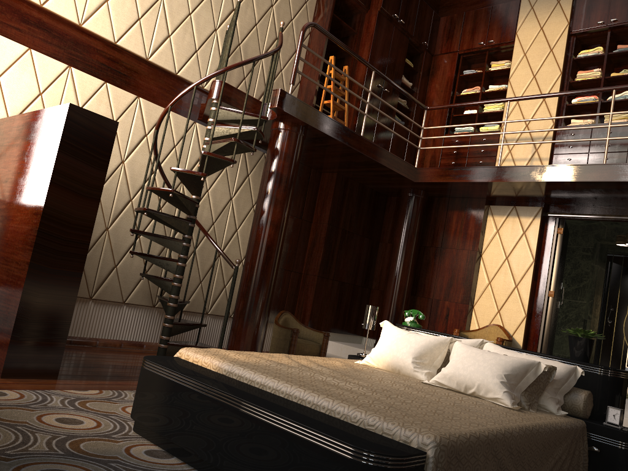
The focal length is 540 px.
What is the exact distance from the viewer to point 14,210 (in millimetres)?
3289

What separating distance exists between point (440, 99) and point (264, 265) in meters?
3.73

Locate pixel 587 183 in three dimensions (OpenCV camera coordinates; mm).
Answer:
(2454, -471, 4886)

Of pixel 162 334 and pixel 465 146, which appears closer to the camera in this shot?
pixel 162 334

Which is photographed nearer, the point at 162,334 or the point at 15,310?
the point at 15,310

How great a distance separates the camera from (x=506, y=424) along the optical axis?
220 cm

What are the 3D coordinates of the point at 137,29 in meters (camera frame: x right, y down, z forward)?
(-1.50, -1.76, 4.64)

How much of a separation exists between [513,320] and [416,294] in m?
1.17

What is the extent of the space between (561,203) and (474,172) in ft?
3.40

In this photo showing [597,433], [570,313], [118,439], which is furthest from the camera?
[570,313]

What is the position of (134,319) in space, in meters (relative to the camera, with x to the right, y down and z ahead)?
(-1.59, 0.75, 4.82)

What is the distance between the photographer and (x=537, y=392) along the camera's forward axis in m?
2.89

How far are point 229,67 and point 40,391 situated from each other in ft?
8.74

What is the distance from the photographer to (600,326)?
694 centimetres

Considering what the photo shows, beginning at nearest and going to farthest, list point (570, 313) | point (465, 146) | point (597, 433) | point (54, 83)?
1. point (597, 433)
2. point (54, 83)
3. point (465, 146)
4. point (570, 313)

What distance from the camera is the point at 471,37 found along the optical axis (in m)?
6.91

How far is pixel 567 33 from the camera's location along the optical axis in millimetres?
6036

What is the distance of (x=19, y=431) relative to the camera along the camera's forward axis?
213 cm

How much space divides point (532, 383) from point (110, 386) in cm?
239

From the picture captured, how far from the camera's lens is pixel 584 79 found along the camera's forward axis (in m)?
5.97

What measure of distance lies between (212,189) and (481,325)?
10.6 ft

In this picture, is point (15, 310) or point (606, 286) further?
point (606, 286)

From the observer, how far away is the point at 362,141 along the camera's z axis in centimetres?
533
